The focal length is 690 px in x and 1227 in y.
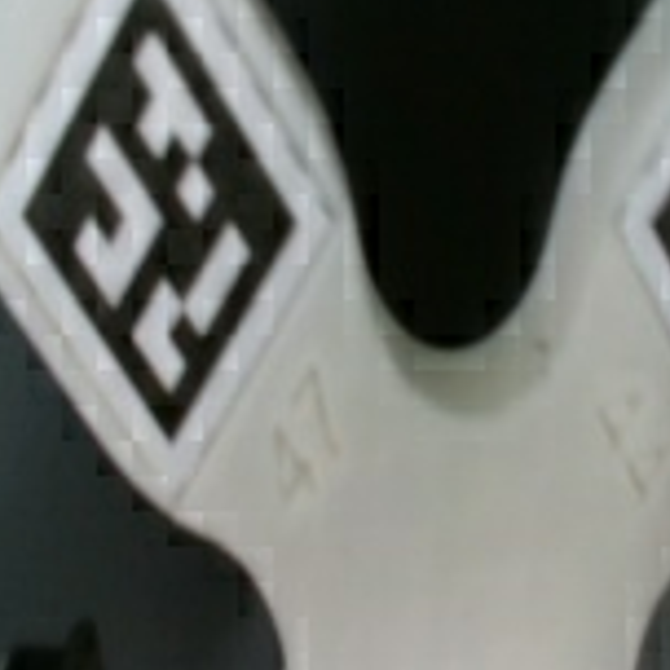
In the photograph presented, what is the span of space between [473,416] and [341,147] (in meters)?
0.05

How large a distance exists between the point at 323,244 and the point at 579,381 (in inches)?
0.96

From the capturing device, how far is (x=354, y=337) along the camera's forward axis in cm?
6.3

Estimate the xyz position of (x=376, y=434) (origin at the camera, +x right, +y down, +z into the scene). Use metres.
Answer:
(0.004, 0.005, 0.065)

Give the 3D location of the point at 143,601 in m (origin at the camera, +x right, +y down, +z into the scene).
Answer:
(-0.034, 0.026, 0.123)

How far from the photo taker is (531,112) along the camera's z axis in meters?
0.11

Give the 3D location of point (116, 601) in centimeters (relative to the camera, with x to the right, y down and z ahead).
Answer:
(-3.8, 2.6, 12.3)

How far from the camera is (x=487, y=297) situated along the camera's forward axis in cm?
11.4

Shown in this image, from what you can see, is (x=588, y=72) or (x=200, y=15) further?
(x=588, y=72)

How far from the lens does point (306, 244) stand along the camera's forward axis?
62mm

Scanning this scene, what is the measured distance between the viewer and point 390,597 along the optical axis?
68mm

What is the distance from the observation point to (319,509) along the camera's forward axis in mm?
66

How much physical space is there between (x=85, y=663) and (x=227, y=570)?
0.140ft

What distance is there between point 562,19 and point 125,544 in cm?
8.7

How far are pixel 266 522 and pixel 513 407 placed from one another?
24 millimetres

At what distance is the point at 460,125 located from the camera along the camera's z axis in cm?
10.9

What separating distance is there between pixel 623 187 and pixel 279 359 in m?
0.03

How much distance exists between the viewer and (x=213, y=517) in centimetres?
6.6

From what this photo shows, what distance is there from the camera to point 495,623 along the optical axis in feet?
0.22

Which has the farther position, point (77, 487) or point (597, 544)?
point (77, 487)

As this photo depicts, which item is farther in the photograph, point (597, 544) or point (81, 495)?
point (81, 495)
